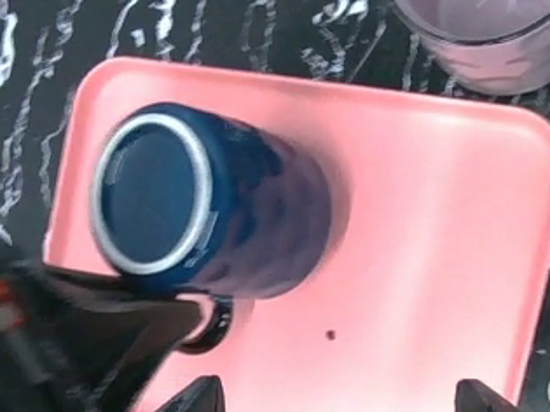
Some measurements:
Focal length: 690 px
[request] right or left: where does the blue mug at (208,206) have to go to get to the pink tray at (341,372)?
[reply] right
[request] Please say whether the blue mug at (208,206) is too wide for gripper fingers that open to 6cm.
[reply] yes
[request] Quick one: in the image, is the blue mug at (208,206) down or up from the pink tray at (341,372)?
[reply] up
